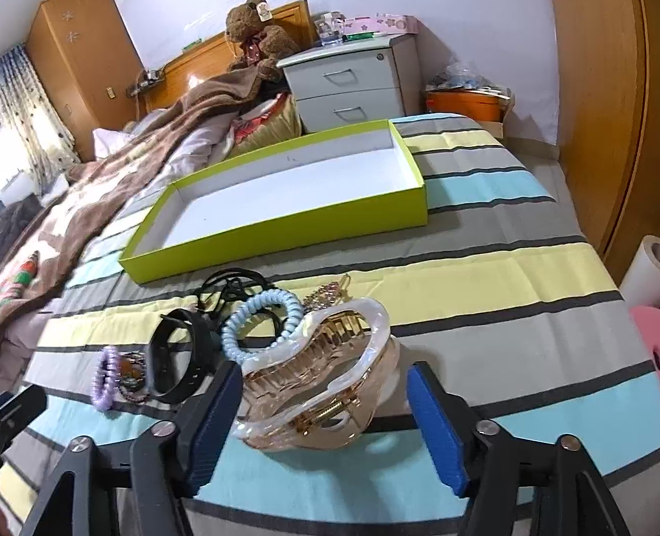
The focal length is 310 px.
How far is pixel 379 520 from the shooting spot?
96 mm

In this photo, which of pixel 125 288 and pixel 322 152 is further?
pixel 322 152

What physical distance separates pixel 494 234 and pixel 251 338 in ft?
0.588

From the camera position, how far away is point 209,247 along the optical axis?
0.232m

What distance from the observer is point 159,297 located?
24.1 cm

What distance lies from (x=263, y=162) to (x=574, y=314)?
33.2cm

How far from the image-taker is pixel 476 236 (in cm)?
19.7

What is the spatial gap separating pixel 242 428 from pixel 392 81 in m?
0.995

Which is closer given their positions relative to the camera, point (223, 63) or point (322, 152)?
point (322, 152)

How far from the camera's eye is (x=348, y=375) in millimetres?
117

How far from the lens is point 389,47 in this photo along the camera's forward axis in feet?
2.425

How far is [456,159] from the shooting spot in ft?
0.903

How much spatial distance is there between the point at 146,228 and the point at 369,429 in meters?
0.302

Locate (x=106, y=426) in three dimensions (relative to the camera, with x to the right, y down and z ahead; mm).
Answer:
(-163, 113, 157)

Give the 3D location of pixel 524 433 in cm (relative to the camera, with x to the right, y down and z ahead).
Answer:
(9.0, 7.3, 10.4)

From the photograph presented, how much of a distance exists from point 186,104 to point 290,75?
497 millimetres

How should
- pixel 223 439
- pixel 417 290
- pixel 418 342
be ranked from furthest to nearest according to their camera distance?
pixel 417 290
pixel 418 342
pixel 223 439

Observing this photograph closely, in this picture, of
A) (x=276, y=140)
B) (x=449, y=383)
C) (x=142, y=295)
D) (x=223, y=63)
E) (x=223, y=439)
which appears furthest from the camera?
(x=223, y=63)

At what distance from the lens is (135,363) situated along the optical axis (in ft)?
0.605

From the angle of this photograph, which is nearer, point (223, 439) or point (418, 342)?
point (223, 439)

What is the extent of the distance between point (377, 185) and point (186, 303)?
19.3 cm

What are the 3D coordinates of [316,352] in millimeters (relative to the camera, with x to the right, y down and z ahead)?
(-7, 42, 147)

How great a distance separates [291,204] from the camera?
28.2cm
